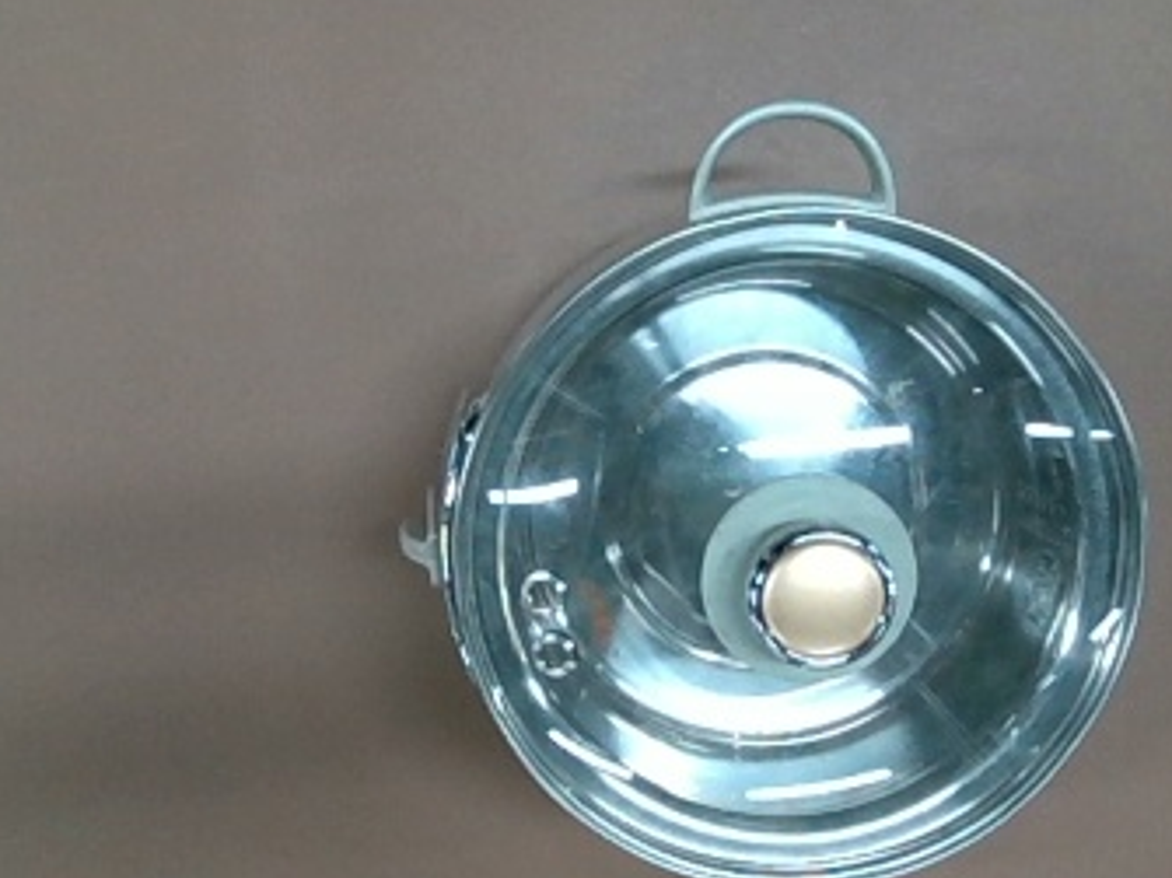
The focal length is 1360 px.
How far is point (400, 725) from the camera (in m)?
0.611
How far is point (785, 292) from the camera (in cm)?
53.0
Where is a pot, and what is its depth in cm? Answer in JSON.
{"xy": [781, 540], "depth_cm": 42.6}
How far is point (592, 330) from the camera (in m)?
0.489
